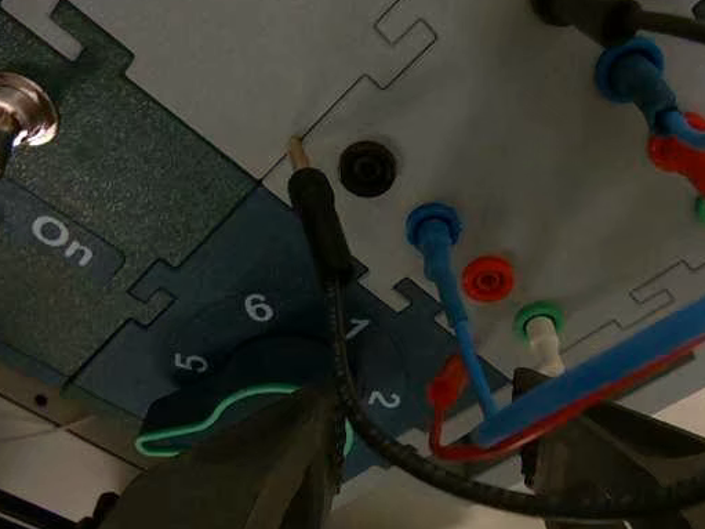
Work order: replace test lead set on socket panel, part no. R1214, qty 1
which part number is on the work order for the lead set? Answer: Part no. R1214
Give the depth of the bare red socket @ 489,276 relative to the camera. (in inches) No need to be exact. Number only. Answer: 6
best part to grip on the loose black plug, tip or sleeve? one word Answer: Sleeve
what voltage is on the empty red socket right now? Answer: Can't tell from a photo.
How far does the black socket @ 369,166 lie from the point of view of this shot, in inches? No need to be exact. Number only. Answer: 5
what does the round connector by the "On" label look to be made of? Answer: It looks like shiny metal.
